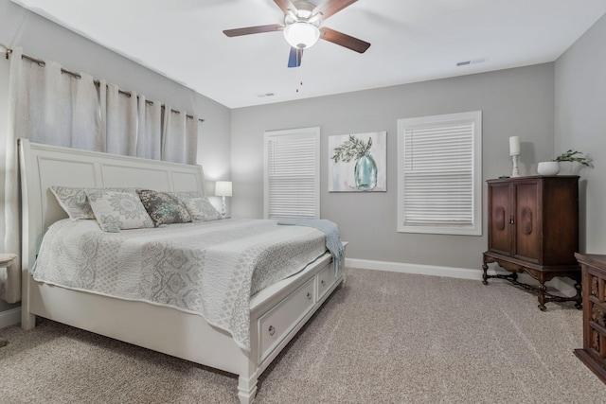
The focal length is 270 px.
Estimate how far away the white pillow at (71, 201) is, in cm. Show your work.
Edge pixels: (49, 187), (94, 218)
Actual size: about 45.0 cm
Apparent size = sqrt((94 - 49)^2 + (218 - 187)^2) = 55 px
Depth = focal length * actual size / apparent size = 270 * 45.0 / 55 = 220.9 cm
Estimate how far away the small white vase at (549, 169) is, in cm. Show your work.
Edge pixels: (537, 168), (560, 168)
Actual size: about 23.3 cm
Apparent size = 560 - 537 = 23 px
Depth = focal length * actual size / apparent size = 270 * 23.3 / 23 = 273.5 cm
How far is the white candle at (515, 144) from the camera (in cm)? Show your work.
Edge pixels: (514, 136), (515, 156)
Actual size: about 22.7 cm
Apparent size = sqrt((515 - 514)^2 + (156 - 136)^2) = 20 px
Depth = focal length * actual size / apparent size = 270 * 22.7 / 20 = 306.4 cm
